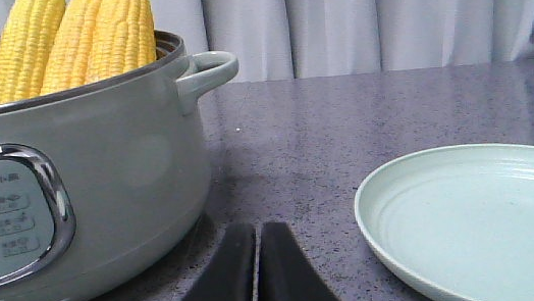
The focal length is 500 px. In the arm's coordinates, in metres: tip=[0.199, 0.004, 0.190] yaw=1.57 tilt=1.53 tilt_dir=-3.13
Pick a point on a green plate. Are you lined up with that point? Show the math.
Green plate: pixel (483, 232)
Spot straight below the gripper: below the image
Offset right in the image ~ 0.134 m
Offset up in the image ~ 0.177 m
Image right, in the arm's axes = (cos(yaw), sin(yaw)) = (cos(1.57), sin(1.57)) = (0.001, 1.000)
Image up, in the arm's axes = (-sin(yaw), cos(yaw)) = (-1.000, 0.001)
Move = offset right * image right + offset up * image up = 0.134 * (0.001, 1.000) + 0.177 * (-1.000, 0.001) = (-0.177, 0.134) m
Target = tip + move = (0.199, 0.004) + (-0.177, 0.134) = (0.022, 0.138) m
Length of the move = sqrt((-0.177)**2 + 0.134**2) = 0.222 m
Lined up (within 0.02 m)? 0.222 >= 0.02, so no
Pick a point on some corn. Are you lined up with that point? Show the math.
Corn: pixel (30, 32)
Spot straight below the gripper: below the image
Offset right in the image ~ -0.176 m
Offset up in the image ~ 0.301 m
Image right, in the arm's axes = (cos(yaw), sin(yaw)) = (cos(1.57), sin(1.57)) = (0.001, 1.000)
Image up, in the arm's axes = (-sin(yaw), cos(yaw)) = (-1.000, 0.001)
Move = offset right * image right + offset up * image up = -0.176 * (0.001, 1.000) + 0.301 * (-1.000, 0.001) = (-0.301, -0.176) m
Target = tip + move = (0.199, 0.004) + (-0.301, -0.176) = (-0.102, -0.172) m
Length of the move = sqrt((-0.301)**2 + (-0.176)**2) = 0.349 m
Lined up (within 0.02 m)? 0.349 >= 0.02, so no
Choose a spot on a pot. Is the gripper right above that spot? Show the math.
Pot: pixel (127, 182)
Spot straight below the gripper: below the image
Offset right in the image ~ -0.077 m
Offset up in the image ~ 0.152 m
Image right, in the arm's axes = (cos(yaw), sin(yaw)) = (cos(1.57), sin(1.57)) = (0.001, 1.000)
Image up, in the arm's axes = (-sin(yaw), cos(yaw)) = (-1.000, 0.001)
Move = offset right * image right + offset up * image up = -0.077 * (0.001, 1.000) + 0.152 * (-1.000, 0.001) = (-0.152, -0.077) m
Target = tip + move = (0.199, 0.004) + (-0.152, -0.077) = (0.047, -0.073) m
Length of the move = sqrt((-0.152)**2 + (-0.077)**2) = 0.170 m
Lined up (within 0.02 m)? 0.170 >= 0.02, so no
